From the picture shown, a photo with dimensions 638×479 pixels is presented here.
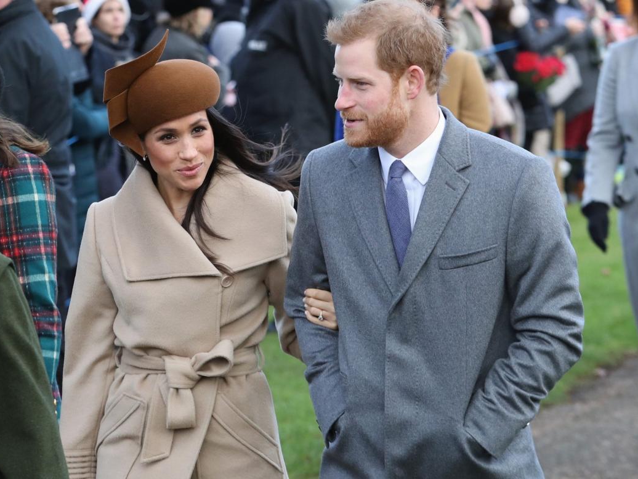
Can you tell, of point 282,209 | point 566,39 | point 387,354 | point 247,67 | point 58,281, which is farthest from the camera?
point 566,39

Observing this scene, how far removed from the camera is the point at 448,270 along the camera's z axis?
6567mm

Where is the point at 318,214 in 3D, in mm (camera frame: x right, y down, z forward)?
(-1, -70, 7094)

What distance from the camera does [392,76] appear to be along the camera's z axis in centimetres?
673

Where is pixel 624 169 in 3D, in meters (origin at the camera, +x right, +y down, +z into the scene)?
(1.60, -0.36, 12.99)

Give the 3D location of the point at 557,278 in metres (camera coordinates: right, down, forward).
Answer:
(0.63, 0.10, 6.53)

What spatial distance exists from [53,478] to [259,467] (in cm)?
278

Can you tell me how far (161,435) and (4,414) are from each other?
280 cm

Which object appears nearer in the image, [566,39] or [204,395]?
[204,395]

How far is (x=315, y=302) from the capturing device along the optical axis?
712 centimetres

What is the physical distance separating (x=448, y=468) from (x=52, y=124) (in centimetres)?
686

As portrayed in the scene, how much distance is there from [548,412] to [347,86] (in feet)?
25.7

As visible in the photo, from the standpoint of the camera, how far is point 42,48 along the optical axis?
12881mm

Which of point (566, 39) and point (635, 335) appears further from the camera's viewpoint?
point (566, 39)

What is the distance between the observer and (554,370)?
660 cm

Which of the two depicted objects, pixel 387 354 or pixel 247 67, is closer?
pixel 387 354

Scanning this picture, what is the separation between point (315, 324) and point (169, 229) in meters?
0.72

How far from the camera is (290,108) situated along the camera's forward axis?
50.1 ft

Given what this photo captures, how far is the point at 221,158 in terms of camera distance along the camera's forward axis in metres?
8.02

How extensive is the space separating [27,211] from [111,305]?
1.44ft

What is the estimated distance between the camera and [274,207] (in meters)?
7.90

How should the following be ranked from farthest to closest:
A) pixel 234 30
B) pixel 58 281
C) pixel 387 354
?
pixel 234 30 > pixel 58 281 > pixel 387 354

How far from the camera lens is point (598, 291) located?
2089cm
